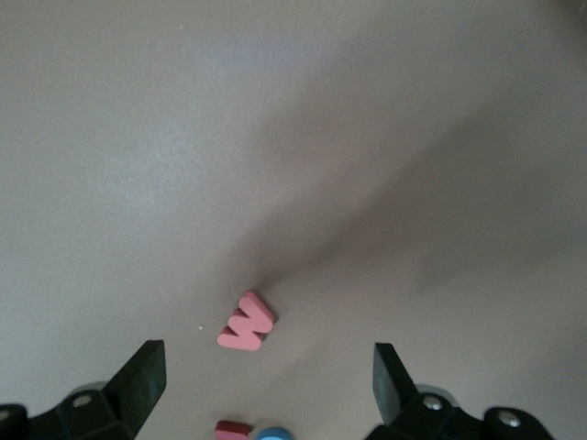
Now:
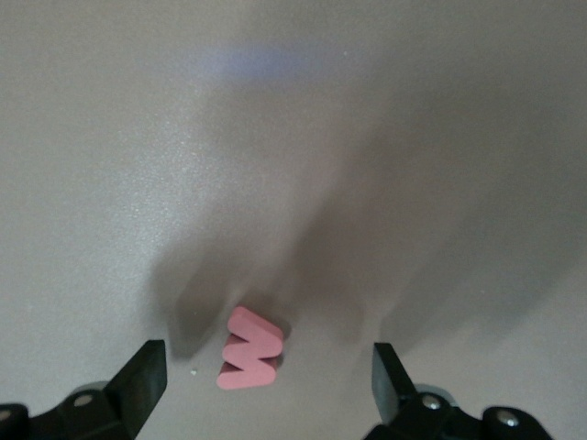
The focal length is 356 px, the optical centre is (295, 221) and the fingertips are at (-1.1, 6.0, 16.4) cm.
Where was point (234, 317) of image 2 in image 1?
[244, 298]
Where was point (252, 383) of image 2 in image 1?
[243, 347]
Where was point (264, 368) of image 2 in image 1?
[254, 339]
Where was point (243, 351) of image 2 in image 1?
[243, 323]
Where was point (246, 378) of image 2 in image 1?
[239, 342]
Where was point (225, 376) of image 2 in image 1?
[224, 336]
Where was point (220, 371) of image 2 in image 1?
[221, 332]
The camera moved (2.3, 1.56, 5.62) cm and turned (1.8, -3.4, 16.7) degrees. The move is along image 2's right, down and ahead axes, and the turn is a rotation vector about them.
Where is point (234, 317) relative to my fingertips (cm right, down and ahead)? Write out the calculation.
Match in image 1: (244, 298)
Lens distortion: small
Corrected for the turn = (244, 298) rotated by (-1.8, 3.4, -16.7) degrees = (291, 318)
Shift in x = 291 - 234 = 57 px
Pixels from centre = 291 - 295 = -4 px
Depth = (focal length * move right - pixels from centre * move ahead) / shift = (356 * 2.3 - (-4) * 5.62) / 57 = (818.8 - (-22.48)) / 57 = 841.28 / 57 = 14.8 cm
Right of the camera = (x - centre x) * depth / focal length = (234 - 295) * 14.8 / 356 = -2.5 cm
Down from the camera = (y - centre y) * depth / focal length = (317 - 221) * 14.8 / 356 = 4.0 cm
From the fingertips = (right, down, depth) - fingertips = (-2.5, 4.0, 14.8) - (-1.1, 6.0, 16.4) = (-1.4, -2.0, -1.6) cm
Is that point where the fingertips would close? no
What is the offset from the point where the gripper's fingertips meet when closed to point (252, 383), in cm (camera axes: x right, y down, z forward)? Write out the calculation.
Match in image 1: (243, 347)
Lens distortion: small
Corrected for the turn = (243, 347) rotated by (-1.8, 3.4, -16.7) degrees = (304, 366)
Shift in x = 304 - 252 = 52 px
Pixels from centre = 304 - 295 = 9 px
Depth = (focal length * move right - pixels from centre * move ahead) / shift = (356 * 2.3 - 9 * 5.62) / 52 = (818.8 - 50.58) / 52 = 768.22 / 52 = 14.8 cm
Right of the camera = (x - centre x) * depth / focal length = (252 - 295) * 14.8 / 356 = -1.8 cm
Down from the camera = (y - centre y) * depth / focal length = (383 - 221) * 14.8 / 356 = 6.7 cm
From the fingertips = (right, down, depth) - fingertips = (-1.8, 6.7, 14.8) - (-1.1, 6.0, 16.4) = (-0.7, 0.7, -1.6) cm
Is that point where the fingertips would close? yes
